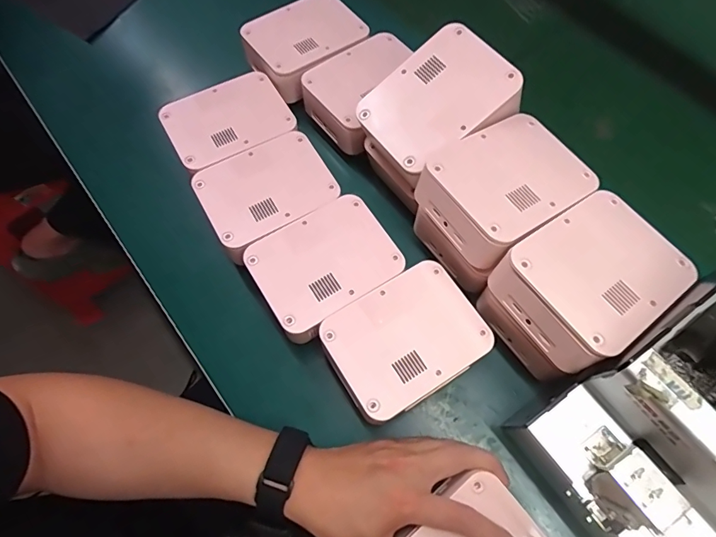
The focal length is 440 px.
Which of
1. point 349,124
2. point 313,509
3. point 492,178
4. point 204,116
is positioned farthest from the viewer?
point 204,116

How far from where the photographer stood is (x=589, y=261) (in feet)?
1.060

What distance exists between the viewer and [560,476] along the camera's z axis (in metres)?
0.317

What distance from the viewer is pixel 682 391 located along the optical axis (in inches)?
10.10

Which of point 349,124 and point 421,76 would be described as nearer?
point 421,76

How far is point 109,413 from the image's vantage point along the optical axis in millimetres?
344

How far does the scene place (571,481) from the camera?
1.012ft

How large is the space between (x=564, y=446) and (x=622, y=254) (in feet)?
0.483

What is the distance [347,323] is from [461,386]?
0.408 ft

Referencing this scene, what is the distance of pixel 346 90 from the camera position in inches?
18.63

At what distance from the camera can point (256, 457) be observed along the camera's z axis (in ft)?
1.160

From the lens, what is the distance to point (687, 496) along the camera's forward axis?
0.954 feet

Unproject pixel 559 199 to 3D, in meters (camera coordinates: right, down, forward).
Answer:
(0.160, -0.055, 0.353)

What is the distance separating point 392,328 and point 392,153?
156mm

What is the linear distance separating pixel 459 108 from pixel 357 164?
15.3 cm

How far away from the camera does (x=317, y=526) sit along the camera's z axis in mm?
322

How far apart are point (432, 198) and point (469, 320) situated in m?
0.110

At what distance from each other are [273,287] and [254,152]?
15.5 centimetres

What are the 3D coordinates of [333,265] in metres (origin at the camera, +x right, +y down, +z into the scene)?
(-0.022, -0.003, 0.404)

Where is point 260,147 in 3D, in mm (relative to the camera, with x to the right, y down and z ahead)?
(-102, -127, 462)

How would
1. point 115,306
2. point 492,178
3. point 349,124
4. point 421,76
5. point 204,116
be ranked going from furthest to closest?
1. point 115,306
2. point 204,116
3. point 349,124
4. point 421,76
5. point 492,178

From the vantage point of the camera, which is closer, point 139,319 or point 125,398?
point 125,398

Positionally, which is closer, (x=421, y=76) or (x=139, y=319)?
(x=421, y=76)
